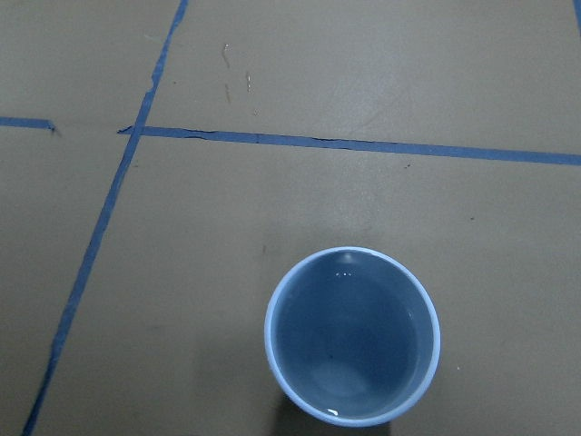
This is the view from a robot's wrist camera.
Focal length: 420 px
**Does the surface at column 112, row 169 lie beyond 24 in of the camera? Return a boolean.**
False

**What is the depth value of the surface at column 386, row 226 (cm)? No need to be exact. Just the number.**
32

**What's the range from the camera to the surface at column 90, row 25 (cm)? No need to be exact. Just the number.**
45

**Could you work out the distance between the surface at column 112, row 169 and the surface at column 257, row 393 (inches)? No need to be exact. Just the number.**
9

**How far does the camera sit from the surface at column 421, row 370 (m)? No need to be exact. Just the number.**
0.19

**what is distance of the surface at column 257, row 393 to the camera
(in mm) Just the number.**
277

